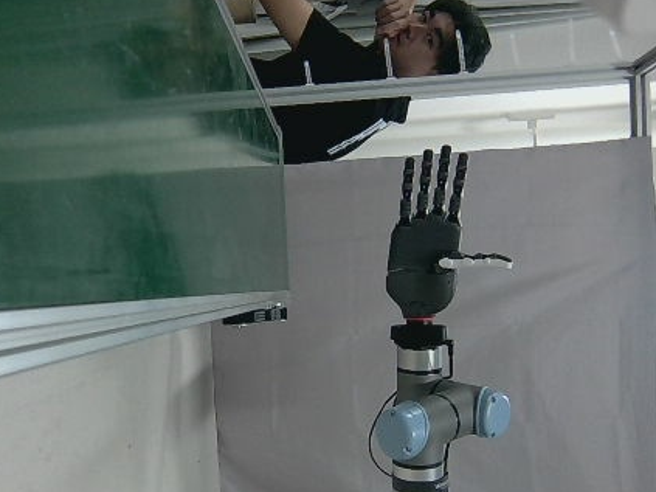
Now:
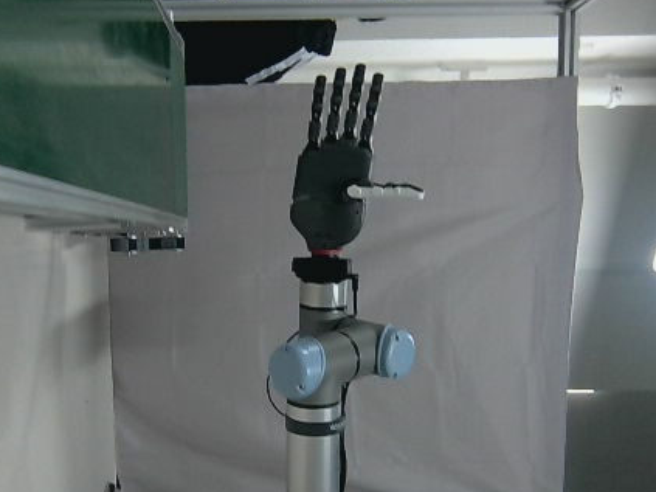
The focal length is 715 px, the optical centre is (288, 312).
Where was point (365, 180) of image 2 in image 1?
[455, 253]
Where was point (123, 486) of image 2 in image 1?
out of view
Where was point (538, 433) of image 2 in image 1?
[633, 484]
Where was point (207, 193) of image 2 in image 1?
[300, 263]
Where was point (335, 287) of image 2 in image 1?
[431, 352]
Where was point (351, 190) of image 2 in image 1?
[443, 262]
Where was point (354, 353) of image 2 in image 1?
[453, 414]
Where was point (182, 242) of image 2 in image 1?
[284, 313]
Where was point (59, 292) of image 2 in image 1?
[177, 363]
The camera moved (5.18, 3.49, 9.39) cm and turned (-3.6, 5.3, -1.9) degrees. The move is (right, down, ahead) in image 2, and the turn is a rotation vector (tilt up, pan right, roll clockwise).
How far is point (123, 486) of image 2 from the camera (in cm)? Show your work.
Same point in image 1: out of view, so can't triangulate
Depth ≈ 148.4 cm
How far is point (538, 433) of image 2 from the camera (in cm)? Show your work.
Same point in image 1: (633, 484)
Lens distortion: small
Without the rotation = (633, 484) rotated by (3.6, -5.3, 1.9) degrees = (546, 441)
Shift in x = 546 − 538 = 8 px, too small to triangulate
Depth ≈ 147.7 cm
